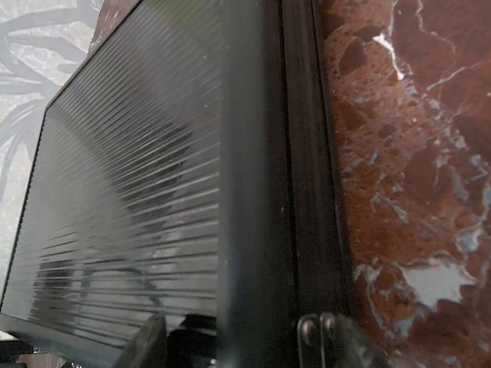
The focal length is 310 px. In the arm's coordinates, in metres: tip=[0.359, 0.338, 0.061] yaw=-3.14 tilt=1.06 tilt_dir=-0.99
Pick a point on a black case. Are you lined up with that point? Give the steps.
Black case: pixel (182, 210)
Where the gripper would land, going straight down: (248, 330)
Offset right in the picture: about -0.026 m
Offset up in the picture: about 0.036 m
Picture right, in the arm's axes = (cos(yaw), sin(yaw)) = (cos(-3.14), sin(-3.14)) = (-1.000, -0.002)
Picture up, in the arm's axes = (-sin(yaw), cos(yaw)) = (0.002, -1.000)
Move = offset right * picture right + offset up * picture up = -0.026 * (-1.000, -0.002) + 0.036 * (0.002, -1.000) = (0.026, -0.036) m
Target = tip + move = (0.359, 0.338) + (0.026, -0.036) = (0.385, 0.302) m
Distance to move = sqrt(0.026^2 + (-0.036)^2) = 0.044 m
Lined up (within 0.02 m)? 0.044 >= 0.02, so no
